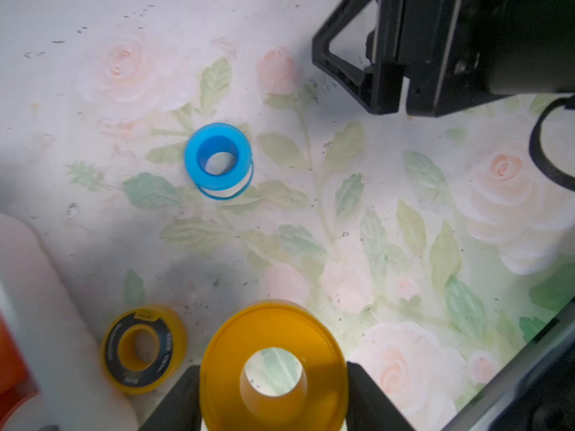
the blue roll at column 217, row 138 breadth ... 5.2 centimetres
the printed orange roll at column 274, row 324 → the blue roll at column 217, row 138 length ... 15.5 centimetres
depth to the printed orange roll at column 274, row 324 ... 9.0 centimetres
